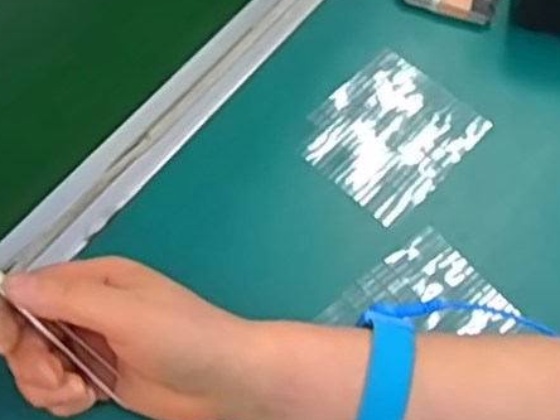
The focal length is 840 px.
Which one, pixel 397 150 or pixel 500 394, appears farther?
pixel 397 150

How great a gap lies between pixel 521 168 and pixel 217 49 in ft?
0.68

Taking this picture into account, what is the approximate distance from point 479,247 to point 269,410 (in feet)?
0.56

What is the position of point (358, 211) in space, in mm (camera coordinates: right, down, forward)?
(46, 0, 497)

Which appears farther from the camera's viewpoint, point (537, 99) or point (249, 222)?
point (537, 99)

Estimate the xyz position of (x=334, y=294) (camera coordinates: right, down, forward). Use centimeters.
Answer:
(3.0, 4.6, 47.3)

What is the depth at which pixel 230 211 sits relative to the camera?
493 millimetres

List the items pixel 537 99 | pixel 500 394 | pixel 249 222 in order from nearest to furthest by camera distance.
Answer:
1. pixel 500 394
2. pixel 249 222
3. pixel 537 99

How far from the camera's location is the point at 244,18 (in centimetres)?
56.2

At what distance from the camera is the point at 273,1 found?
22.42 inches

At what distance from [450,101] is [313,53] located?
3.72 inches

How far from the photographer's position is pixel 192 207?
49.2 cm

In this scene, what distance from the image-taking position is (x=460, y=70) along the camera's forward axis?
0.55 metres

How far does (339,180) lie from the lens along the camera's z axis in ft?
1.66

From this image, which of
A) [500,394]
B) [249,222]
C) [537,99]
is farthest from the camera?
[537,99]

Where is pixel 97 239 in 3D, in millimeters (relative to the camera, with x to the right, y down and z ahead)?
(-103, 16, 473)

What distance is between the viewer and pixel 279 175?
50.5 cm

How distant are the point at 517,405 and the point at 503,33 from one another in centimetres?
27.3

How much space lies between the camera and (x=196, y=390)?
0.39 meters

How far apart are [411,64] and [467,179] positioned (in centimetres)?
8.8

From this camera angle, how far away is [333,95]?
0.53m

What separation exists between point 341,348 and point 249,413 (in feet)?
0.17

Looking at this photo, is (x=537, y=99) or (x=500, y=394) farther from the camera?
(x=537, y=99)
